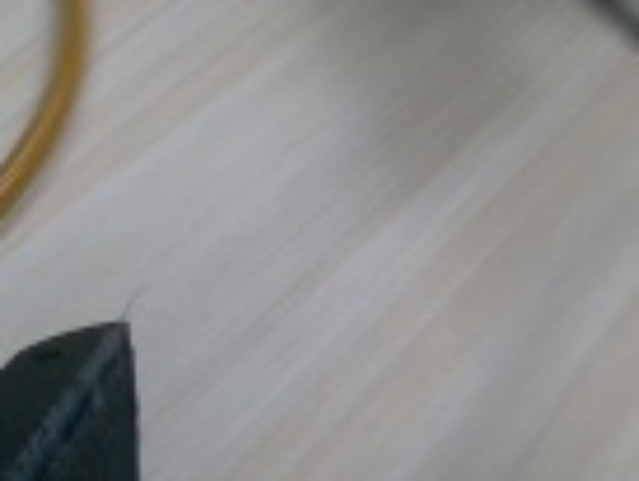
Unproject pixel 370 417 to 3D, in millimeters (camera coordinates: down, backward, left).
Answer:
(28, -156, -8)

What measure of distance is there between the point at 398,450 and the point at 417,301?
2.8cm

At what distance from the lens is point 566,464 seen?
0.515ft

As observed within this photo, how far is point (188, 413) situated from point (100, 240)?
0.113 ft

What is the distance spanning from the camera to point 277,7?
0.685 ft

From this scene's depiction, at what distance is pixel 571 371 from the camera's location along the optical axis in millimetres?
168

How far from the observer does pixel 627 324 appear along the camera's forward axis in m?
0.176

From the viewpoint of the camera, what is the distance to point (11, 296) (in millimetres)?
159

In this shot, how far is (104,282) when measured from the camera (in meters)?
0.164

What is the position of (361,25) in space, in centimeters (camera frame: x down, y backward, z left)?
(-4.3, -21.0, -0.9)

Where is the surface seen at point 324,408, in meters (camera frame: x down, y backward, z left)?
(0.026, -0.156, -0.001)

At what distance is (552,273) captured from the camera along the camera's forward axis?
180 mm

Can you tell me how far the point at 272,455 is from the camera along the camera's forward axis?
5.90 inches

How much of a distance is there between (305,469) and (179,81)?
0.262ft

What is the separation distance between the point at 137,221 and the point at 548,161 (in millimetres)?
79

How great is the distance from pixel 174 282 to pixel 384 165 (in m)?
0.047

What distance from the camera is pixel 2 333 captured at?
15.5cm

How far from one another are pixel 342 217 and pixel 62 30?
64 millimetres
